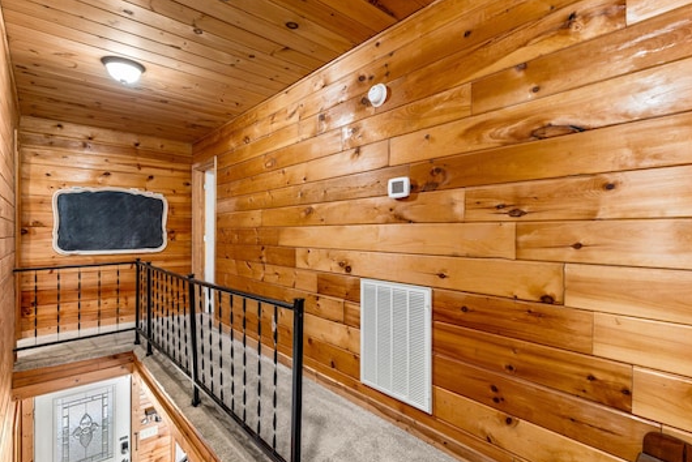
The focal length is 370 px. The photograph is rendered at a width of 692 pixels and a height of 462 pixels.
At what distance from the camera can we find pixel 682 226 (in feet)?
4.00

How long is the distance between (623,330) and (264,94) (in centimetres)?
303

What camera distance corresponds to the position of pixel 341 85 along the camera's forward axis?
8.48 ft

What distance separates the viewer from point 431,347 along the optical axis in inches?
75.5

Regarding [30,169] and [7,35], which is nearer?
[7,35]

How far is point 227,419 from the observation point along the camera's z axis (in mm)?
2113

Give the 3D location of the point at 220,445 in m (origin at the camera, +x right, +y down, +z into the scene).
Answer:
(-0.65, 1.10, 1.84)

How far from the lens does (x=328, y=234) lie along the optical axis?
2616mm

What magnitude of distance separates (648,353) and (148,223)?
476cm

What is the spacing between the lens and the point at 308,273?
2.78m

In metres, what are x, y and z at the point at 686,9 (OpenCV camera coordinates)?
(1.13, -0.74, 1.24)

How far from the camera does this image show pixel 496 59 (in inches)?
68.2

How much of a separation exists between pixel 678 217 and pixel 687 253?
12cm

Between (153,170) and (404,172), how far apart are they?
12.1 feet

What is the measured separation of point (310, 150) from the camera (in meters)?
2.83

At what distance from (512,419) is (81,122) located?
4.77 metres

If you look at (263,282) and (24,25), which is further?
(263,282)

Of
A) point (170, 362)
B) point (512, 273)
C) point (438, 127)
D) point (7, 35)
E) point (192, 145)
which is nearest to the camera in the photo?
point (512, 273)

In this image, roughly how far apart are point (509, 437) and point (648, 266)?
920 mm

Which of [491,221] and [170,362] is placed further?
[170,362]

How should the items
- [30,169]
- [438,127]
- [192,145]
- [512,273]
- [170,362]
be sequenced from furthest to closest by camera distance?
[192,145], [30,169], [170,362], [438,127], [512,273]

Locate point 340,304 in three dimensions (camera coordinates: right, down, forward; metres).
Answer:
(-0.04, 0.51, 2.48)

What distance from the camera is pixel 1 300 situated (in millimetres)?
2387
